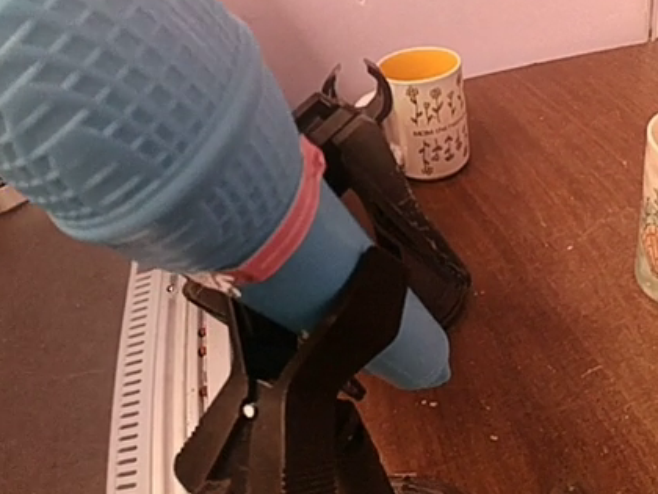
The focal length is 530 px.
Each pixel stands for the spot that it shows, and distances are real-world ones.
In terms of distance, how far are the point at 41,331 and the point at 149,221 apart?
1.656ft

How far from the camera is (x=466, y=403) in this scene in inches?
13.90

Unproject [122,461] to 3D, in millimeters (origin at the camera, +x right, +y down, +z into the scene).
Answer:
(-163, 167, 373)

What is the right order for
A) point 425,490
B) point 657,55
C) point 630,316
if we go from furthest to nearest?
1. point 657,55
2. point 630,316
3. point 425,490

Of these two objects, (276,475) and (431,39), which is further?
(431,39)

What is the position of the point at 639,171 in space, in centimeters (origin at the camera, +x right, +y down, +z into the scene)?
(32.6, -7.8, 48.9)

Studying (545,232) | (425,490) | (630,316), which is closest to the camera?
(425,490)

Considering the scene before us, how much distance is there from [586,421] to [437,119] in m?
0.310

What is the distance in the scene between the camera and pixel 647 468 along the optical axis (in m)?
0.279

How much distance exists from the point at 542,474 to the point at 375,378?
14.2 cm

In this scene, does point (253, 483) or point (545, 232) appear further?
point (545, 232)

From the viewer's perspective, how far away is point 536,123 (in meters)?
0.596

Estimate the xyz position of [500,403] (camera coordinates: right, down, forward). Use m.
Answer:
(0.118, 0.110, 0.347)

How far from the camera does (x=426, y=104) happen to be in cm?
48.6

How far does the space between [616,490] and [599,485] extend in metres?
0.012

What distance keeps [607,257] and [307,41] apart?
1.634 ft

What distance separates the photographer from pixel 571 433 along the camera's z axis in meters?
0.314

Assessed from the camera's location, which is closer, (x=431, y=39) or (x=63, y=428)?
(x=63, y=428)

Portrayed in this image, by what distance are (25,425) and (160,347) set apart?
0.153 metres

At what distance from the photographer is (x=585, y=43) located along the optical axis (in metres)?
0.764

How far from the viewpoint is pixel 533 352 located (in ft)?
1.213

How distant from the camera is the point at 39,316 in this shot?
52.6cm

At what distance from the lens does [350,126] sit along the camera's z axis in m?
0.216
